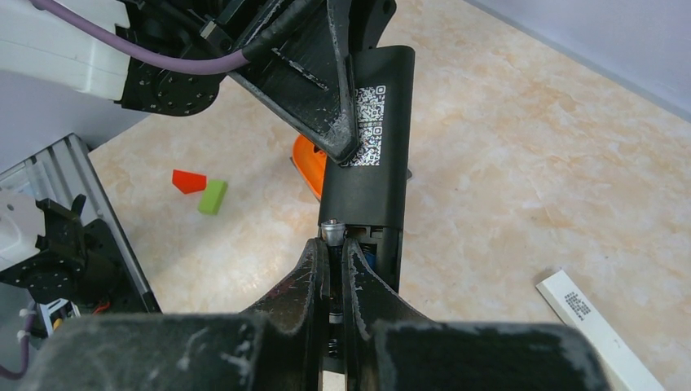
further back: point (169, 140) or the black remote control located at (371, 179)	Point (169, 140)
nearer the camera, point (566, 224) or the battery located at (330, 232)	The battery located at (330, 232)
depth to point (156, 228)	50.5 cm
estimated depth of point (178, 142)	57.6 cm
